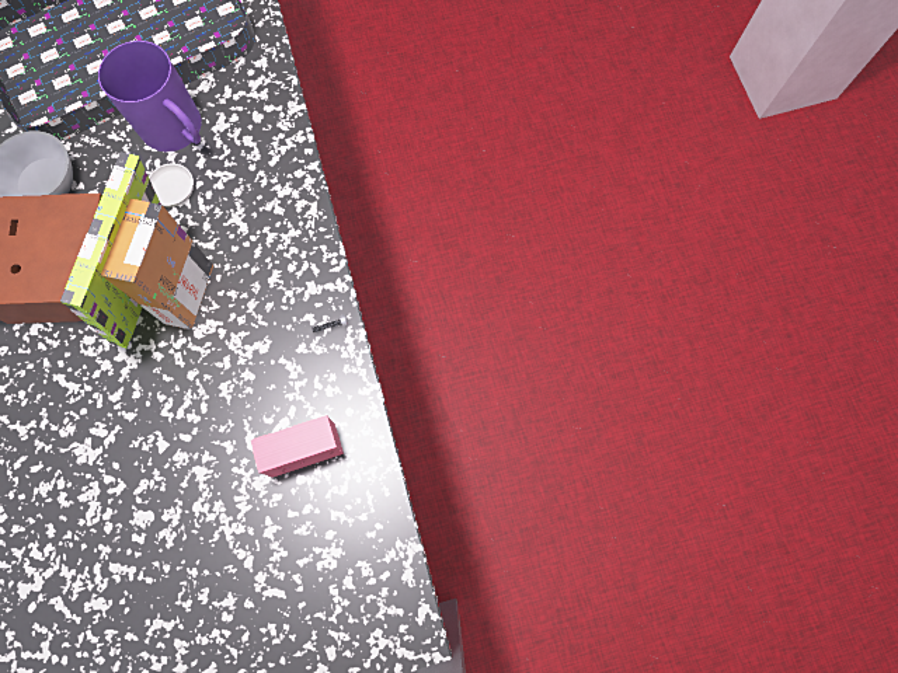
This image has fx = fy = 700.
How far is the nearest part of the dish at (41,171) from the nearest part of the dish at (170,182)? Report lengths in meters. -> ~0.095 metres.
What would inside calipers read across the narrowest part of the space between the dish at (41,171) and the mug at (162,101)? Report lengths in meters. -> ~0.086 metres.
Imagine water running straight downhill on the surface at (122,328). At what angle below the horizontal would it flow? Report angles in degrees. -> ~78 degrees.
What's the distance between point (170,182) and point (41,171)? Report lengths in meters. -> ~0.178 metres.
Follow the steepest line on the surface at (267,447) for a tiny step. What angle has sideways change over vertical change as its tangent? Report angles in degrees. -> ~90 degrees.
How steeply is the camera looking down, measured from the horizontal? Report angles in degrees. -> ~73 degrees.
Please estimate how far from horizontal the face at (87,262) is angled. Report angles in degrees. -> ~13 degrees.
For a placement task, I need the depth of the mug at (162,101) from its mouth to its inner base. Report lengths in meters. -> ~0.108 metres.
